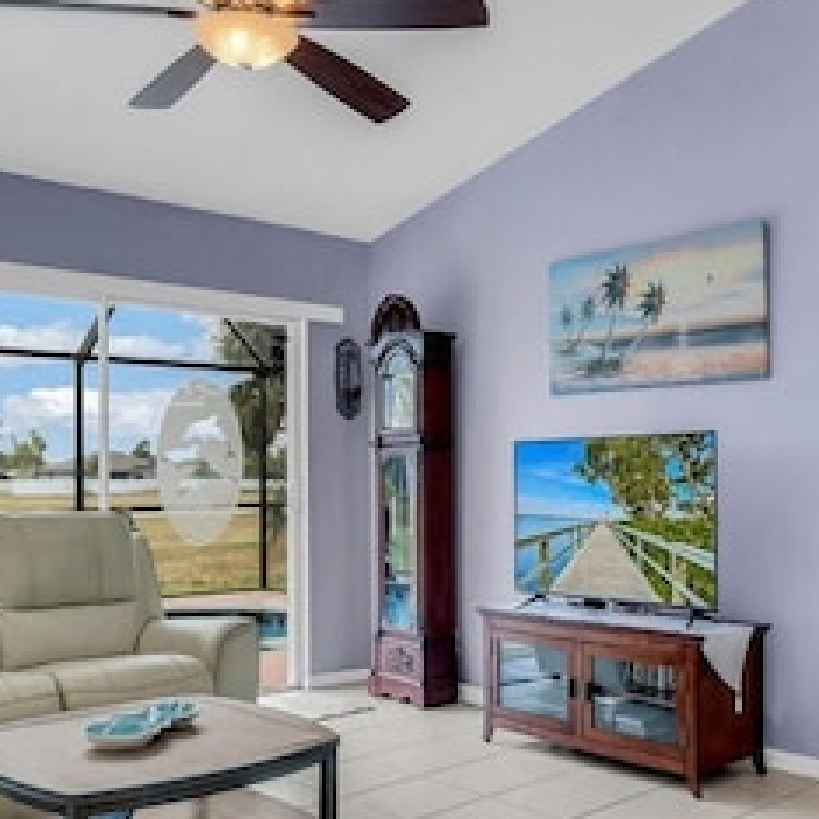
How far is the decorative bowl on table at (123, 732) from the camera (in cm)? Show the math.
Edge pixels: (85, 739), (162, 723)
Physical size ≈ 20.7 cm
Size in pixels = √((162 − 85)² + (739 − 723)²) = 79 px
Focal length ≈ 1050 px
Depth = focal length × physical size / size in pixels = 1050 × 20.7 / 79 = 275.1 cm
